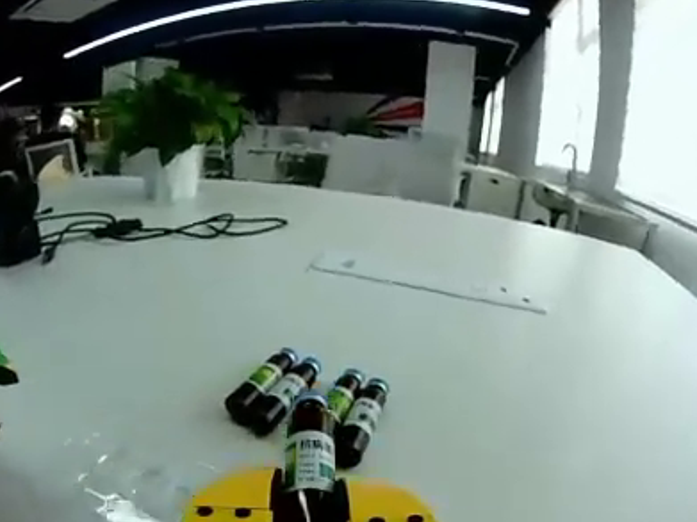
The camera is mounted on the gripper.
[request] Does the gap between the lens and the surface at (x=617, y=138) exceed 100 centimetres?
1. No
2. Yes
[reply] 2. Yes
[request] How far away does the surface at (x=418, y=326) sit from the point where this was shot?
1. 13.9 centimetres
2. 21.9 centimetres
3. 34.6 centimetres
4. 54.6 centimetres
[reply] 3. 34.6 centimetres
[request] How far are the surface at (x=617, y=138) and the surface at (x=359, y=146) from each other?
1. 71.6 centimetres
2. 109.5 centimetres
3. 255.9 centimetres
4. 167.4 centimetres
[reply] 4. 167.4 centimetres
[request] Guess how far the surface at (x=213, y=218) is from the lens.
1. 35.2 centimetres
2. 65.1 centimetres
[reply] 2. 65.1 centimetres
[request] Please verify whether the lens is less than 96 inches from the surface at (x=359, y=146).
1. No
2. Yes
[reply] 2. Yes
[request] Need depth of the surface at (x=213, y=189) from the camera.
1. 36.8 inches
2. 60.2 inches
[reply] 1. 36.8 inches
